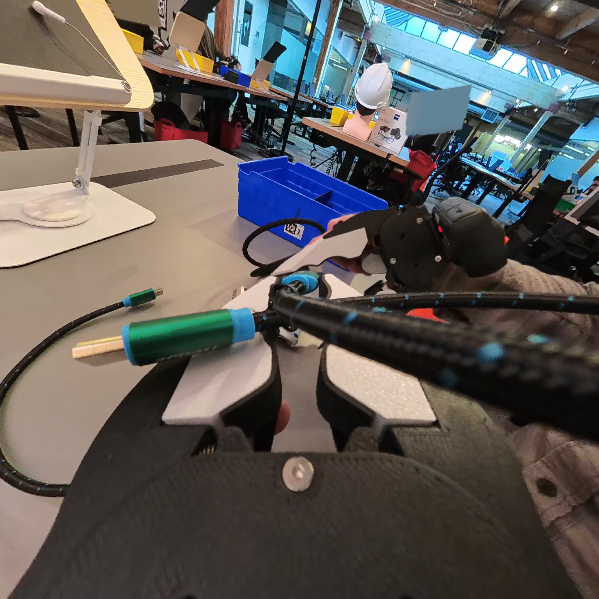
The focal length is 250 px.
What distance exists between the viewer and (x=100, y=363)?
7.3 centimetres

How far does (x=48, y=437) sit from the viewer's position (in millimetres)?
191

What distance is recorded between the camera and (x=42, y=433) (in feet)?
0.626

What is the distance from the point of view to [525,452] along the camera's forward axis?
24.8cm

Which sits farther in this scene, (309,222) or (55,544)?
(309,222)

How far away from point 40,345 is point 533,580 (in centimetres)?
33.3

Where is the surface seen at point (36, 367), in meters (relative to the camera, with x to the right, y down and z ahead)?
(-0.231, 0.060, 0.221)

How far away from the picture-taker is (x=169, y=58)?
240.4 centimetres

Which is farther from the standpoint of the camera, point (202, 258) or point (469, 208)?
point (202, 258)

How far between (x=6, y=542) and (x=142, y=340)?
207 mm

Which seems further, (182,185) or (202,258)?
(182,185)

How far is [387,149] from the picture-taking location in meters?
1.798

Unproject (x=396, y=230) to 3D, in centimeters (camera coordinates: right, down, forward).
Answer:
(9.0, -6.5, 23.4)

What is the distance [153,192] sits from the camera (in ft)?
1.674

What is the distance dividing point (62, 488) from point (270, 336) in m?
0.197

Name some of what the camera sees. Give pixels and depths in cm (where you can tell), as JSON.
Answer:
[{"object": "grey table", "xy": [162, 246], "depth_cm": 39.3}, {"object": "braided HDMI cable", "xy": [421, 337]}]

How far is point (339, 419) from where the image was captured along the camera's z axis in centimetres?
7.1

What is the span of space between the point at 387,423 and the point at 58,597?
2.47 inches
